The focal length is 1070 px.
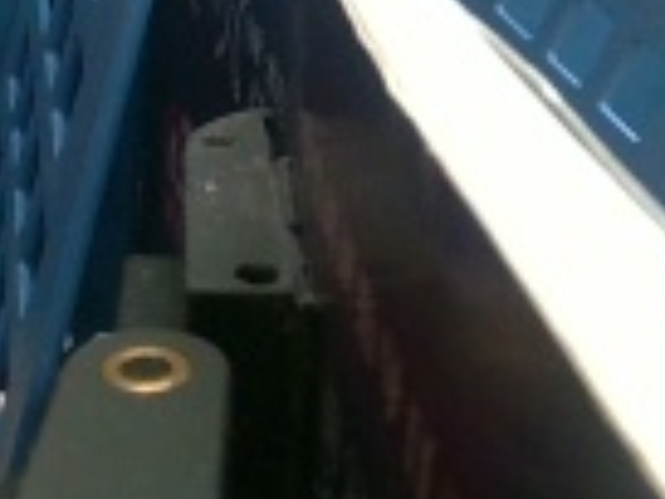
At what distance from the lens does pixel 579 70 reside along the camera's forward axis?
0.576 feet

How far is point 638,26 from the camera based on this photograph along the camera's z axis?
0.536ft

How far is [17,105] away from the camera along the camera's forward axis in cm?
16.6

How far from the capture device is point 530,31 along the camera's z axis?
0.620 feet
